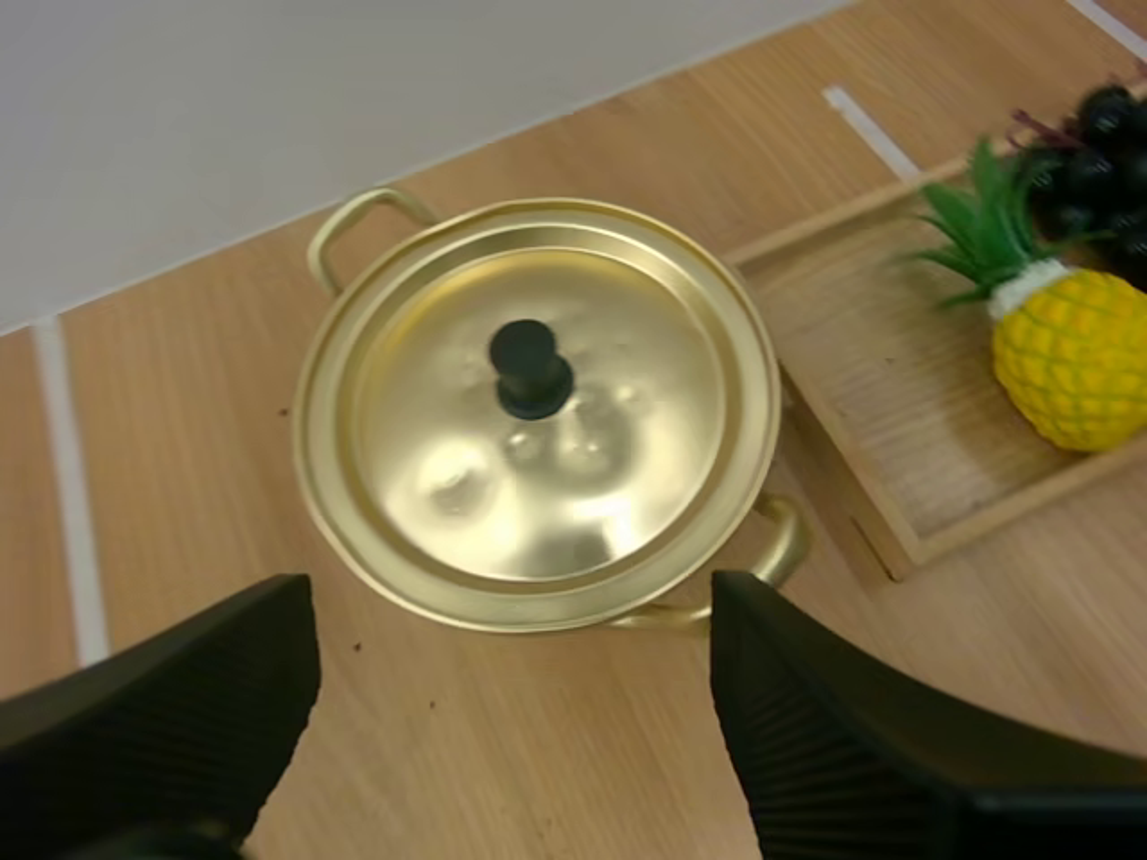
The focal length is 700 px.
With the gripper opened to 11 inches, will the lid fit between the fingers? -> yes
